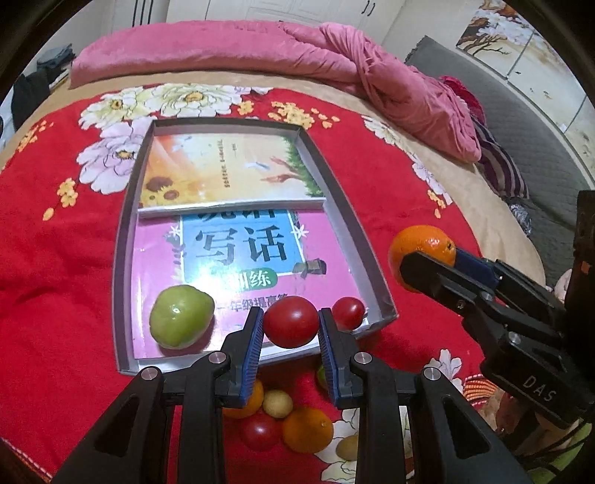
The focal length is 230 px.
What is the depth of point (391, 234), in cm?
28.5
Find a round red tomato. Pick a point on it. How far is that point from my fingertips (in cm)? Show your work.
Where the fingertips would meet: pixel (292, 314), depth ≈ 13.1 cm
Round red tomato: pixel (290, 321), depth ≈ 10.4 cm
Forward = object depth - fingertip depth = 10.4 - 13.1 = -2.7 cm
Right of the fingertips ≈ -0.1 cm
Down from the fingertips ≈ -0.4 cm
Distance = √(forward² + right² + down²) = √((-2.7)² + (-0.1)² + (-0.4)²) = 2.7 cm
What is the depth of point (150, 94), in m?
0.283
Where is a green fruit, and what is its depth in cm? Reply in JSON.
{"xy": [182, 311], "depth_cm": 13.2}
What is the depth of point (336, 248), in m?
0.247
